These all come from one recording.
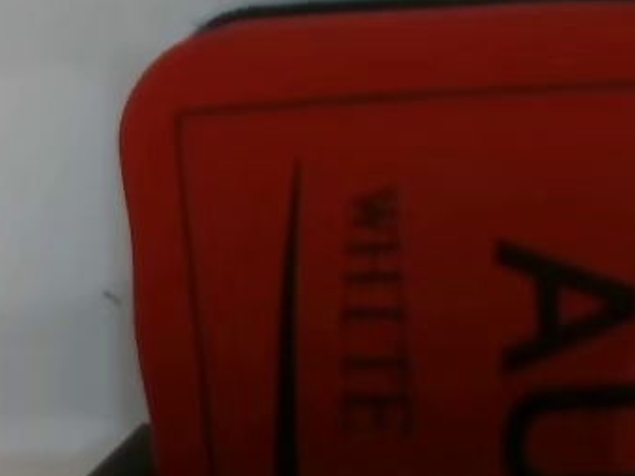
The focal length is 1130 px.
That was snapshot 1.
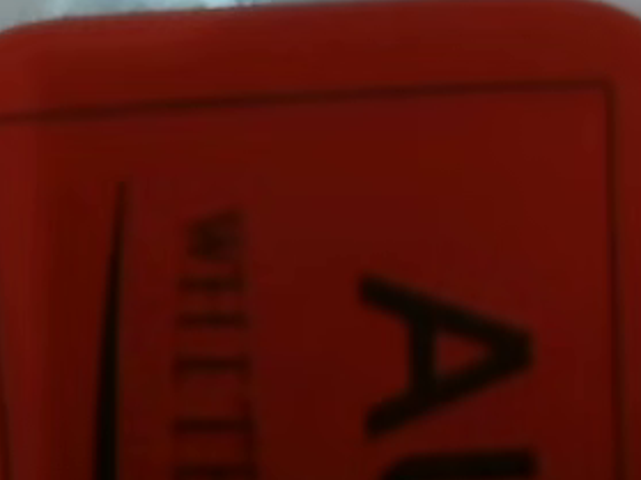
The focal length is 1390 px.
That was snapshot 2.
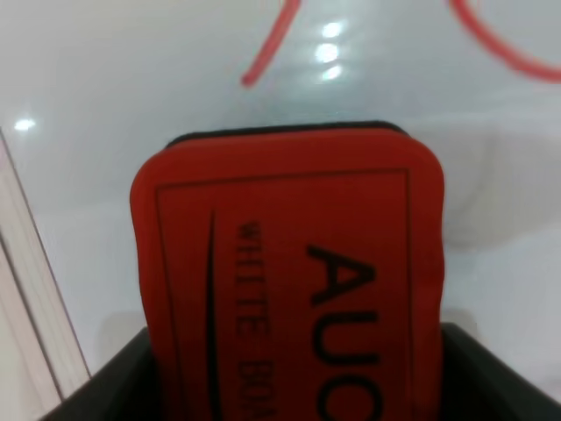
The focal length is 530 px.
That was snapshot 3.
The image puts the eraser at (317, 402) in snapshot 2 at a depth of 0.09 m.
